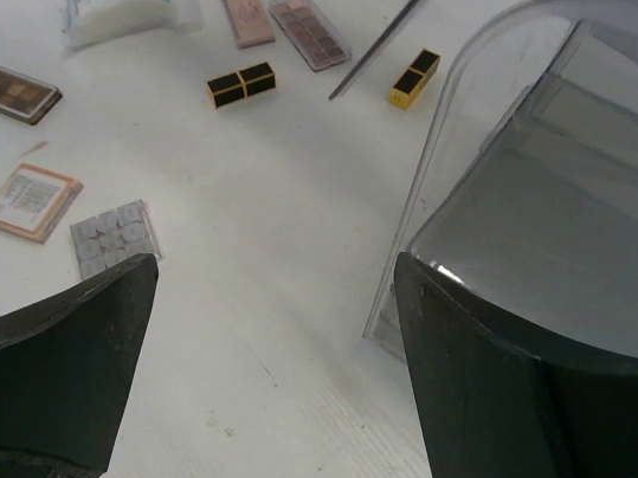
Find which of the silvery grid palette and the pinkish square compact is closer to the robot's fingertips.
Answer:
The silvery grid palette is the closer one.
